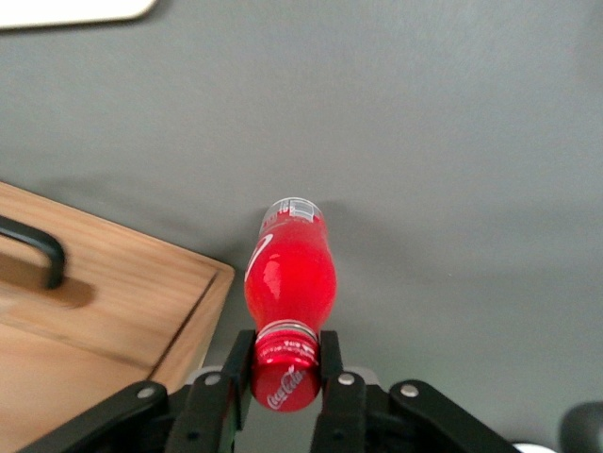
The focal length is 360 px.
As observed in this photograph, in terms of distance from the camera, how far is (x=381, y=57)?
1.024ft

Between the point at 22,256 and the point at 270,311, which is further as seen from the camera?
the point at 22,256

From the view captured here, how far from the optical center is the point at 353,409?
9.2 centimetres

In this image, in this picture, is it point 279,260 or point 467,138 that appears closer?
point 279,260

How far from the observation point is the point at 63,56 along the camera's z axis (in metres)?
0.31

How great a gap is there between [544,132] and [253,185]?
27.4 cm

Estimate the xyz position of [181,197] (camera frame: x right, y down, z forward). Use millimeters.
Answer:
(-120, -28, 348)

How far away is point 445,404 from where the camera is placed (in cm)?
9.5

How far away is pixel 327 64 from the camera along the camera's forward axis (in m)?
0.31

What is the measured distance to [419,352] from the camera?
40.2cm

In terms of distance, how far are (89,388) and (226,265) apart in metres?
0.19

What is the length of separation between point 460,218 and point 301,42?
8.67 inches

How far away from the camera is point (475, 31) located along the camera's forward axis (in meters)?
0.31

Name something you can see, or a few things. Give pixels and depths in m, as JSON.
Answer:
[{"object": "bottle", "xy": [287, 277], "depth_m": 0.178}]

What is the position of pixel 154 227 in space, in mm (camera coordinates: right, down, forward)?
(-150, 1, 357)

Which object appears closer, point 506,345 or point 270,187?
point 270,187

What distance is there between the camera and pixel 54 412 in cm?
16.1

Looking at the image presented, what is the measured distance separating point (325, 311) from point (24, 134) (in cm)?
33.1
